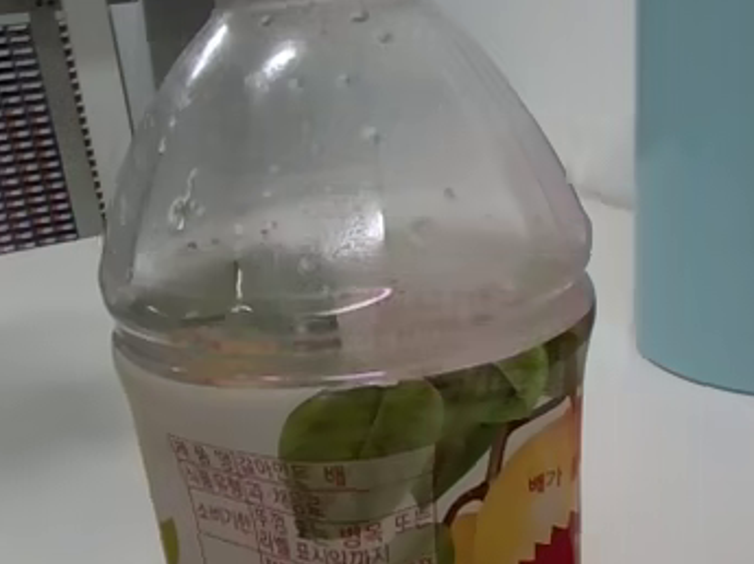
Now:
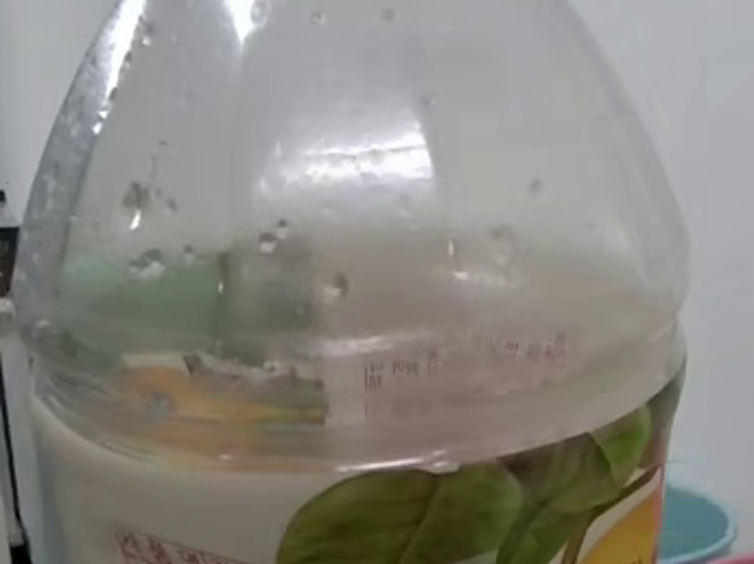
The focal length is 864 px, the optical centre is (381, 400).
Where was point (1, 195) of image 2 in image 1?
out of view
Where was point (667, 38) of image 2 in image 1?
out of view
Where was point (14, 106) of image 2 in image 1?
out of view
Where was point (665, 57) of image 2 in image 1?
out of view
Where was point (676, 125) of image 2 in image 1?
out of view
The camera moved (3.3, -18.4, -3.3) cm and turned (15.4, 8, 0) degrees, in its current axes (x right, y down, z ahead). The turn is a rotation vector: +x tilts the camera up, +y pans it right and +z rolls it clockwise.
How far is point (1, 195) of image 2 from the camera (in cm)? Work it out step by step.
In image 1: out of view, so can't triangulate
Depth ≈ 145.1 cm
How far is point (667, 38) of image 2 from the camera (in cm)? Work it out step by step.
In image 1: out of view, so can't triangulate
Depth ≈ 53.1 cm
